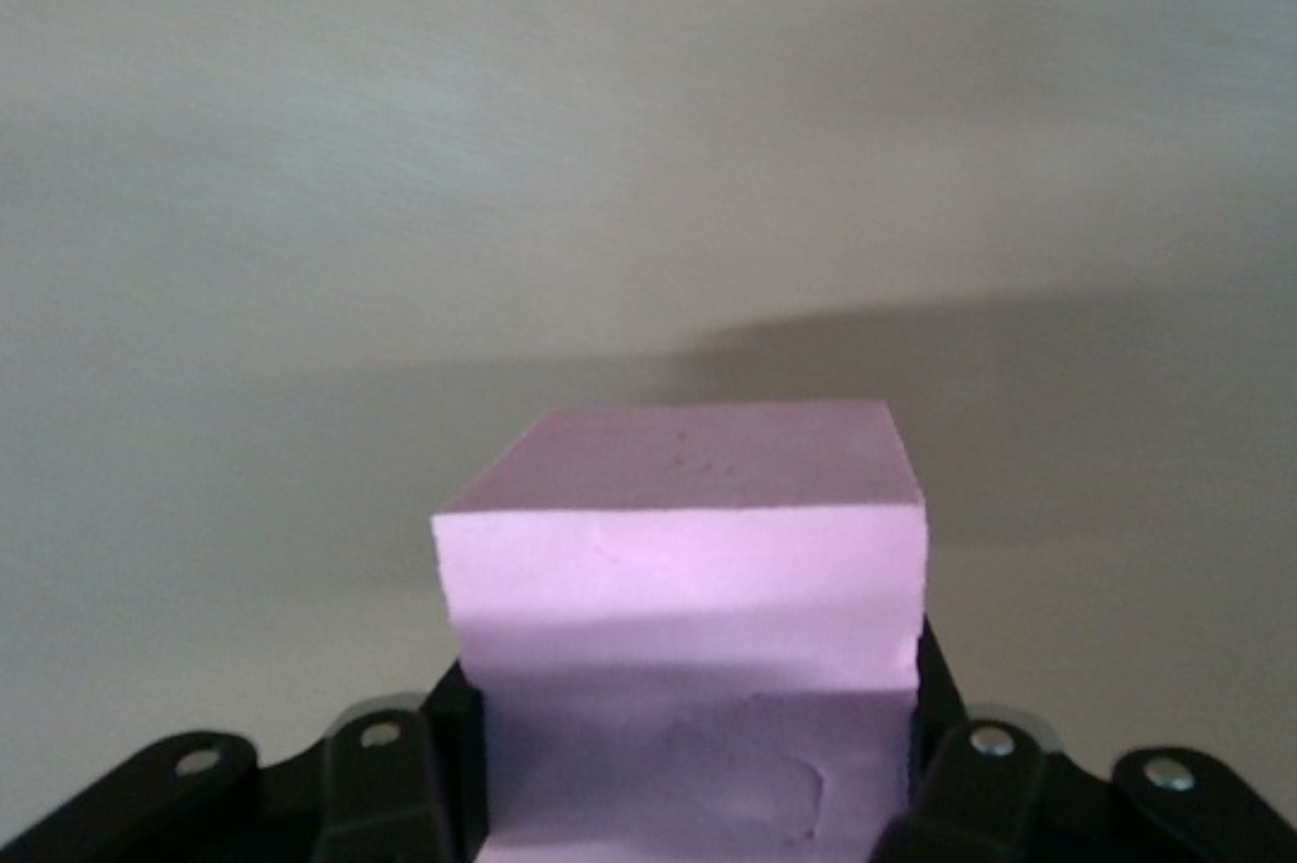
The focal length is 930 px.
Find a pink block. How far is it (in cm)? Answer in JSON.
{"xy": [684, 583], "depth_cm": 11.4}
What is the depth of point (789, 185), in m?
0.220
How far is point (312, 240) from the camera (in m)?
0.227
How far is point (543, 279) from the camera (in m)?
0.228
